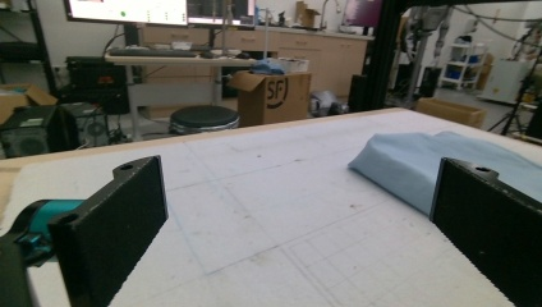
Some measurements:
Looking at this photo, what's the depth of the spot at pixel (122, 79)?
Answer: 8.3 feet
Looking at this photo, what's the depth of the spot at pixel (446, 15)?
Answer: 10.6 feet
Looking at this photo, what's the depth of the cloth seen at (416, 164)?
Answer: 1.1 feet
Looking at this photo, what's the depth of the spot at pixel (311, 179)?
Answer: 1.1 feet
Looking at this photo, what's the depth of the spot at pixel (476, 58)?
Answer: 15.2 feet
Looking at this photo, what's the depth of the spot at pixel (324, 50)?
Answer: 10.6 feet
